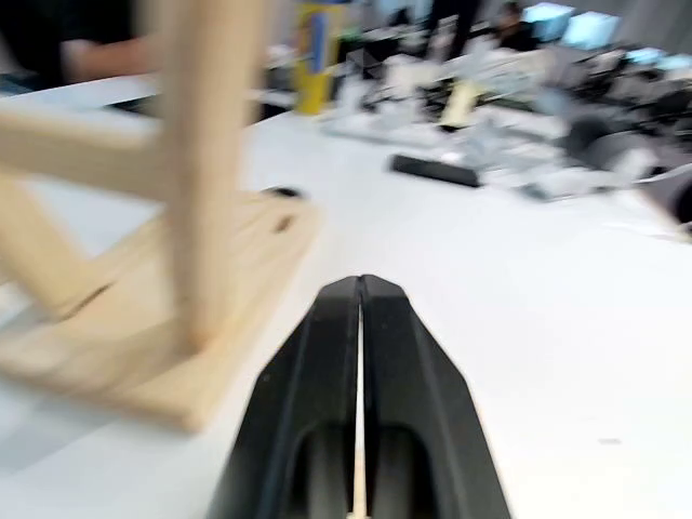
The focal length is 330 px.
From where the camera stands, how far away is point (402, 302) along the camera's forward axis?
0.250 ft

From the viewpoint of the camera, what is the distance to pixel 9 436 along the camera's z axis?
157mm

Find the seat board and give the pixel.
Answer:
[204,358]

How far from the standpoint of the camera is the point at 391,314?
7.2 cm
